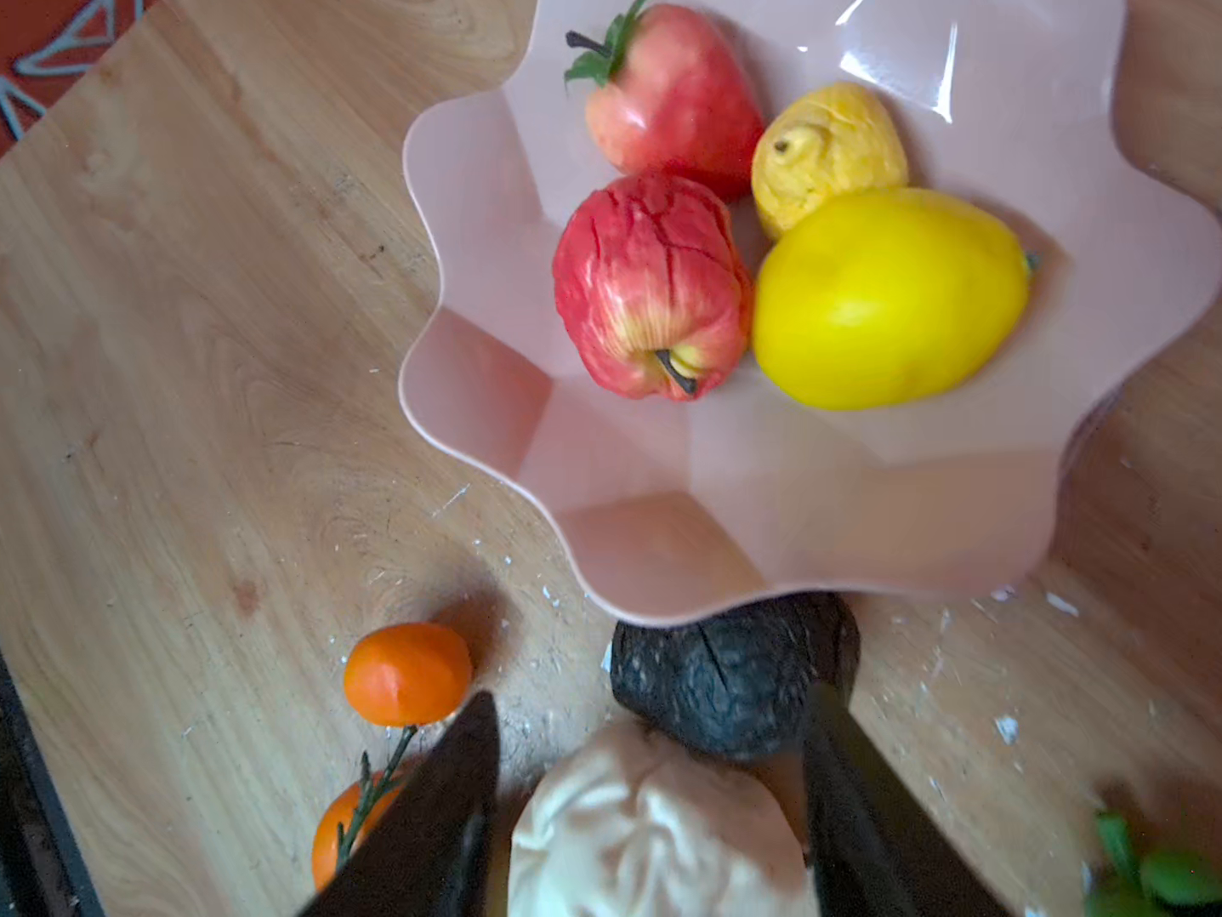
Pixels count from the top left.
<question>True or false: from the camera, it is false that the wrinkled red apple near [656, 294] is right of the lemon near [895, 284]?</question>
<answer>true</answer>
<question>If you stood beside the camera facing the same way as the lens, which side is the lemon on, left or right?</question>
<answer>right</answer>
